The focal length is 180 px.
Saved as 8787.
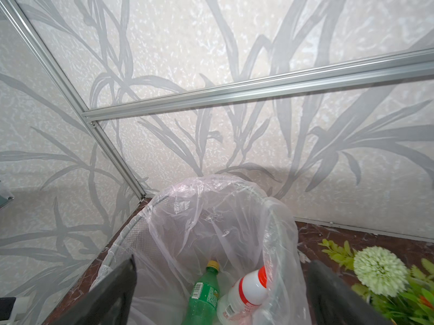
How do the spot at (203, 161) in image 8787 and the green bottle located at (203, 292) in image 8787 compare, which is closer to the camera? The green bottle located at (203, 292) in image 8787
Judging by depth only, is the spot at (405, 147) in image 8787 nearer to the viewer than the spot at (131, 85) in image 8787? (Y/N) Y
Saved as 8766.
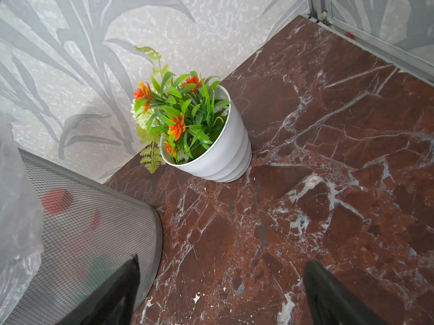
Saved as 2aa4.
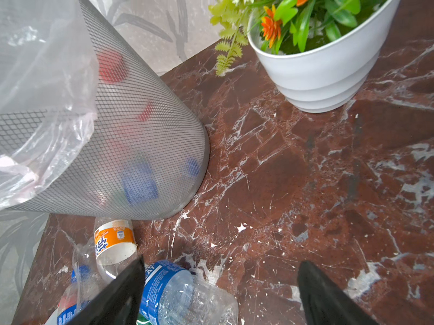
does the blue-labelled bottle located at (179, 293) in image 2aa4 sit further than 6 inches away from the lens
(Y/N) Y
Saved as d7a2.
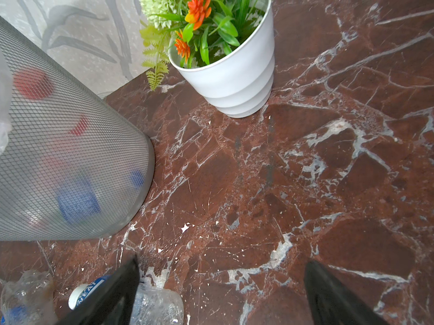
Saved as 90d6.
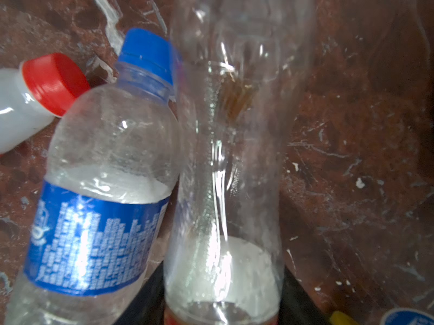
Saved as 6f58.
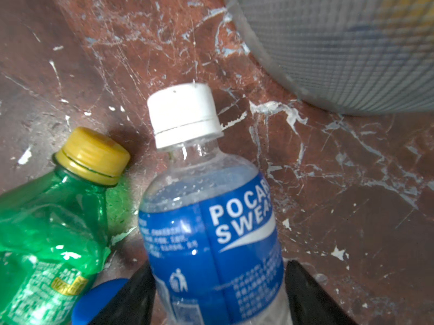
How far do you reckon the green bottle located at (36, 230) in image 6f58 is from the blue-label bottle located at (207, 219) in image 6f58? About 3.3 inches
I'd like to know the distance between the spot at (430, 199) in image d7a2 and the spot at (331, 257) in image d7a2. About 3.9 inches
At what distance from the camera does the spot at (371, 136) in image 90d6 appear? About 4.6 inches
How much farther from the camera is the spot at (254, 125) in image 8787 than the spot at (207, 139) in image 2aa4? 4.8 inches
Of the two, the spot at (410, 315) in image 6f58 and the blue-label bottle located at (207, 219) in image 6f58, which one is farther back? The spot at (410, 315) in image 6f58
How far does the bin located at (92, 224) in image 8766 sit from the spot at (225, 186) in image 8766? About 8.3 inches
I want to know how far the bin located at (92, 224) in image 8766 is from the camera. About 10.5 inches
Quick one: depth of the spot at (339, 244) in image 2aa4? About 7.4 inches
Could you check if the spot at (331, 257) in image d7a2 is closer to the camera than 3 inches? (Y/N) N
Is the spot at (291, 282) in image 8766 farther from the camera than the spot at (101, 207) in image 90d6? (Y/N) Y
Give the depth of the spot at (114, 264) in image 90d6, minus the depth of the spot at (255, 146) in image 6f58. -1.8 inches
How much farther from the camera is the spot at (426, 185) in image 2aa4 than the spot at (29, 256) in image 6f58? 3.1 inches
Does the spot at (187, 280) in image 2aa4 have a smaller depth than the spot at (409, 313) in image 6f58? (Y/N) N
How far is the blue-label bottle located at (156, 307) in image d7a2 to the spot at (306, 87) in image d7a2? About 13.2 inches
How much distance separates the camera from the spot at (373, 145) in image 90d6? About 4.6 inches
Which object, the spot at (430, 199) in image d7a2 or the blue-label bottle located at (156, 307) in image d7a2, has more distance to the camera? The blue-label bottle located at (156, 307) in image d7a2
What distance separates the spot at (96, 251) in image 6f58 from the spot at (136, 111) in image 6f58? About 3.1 inches
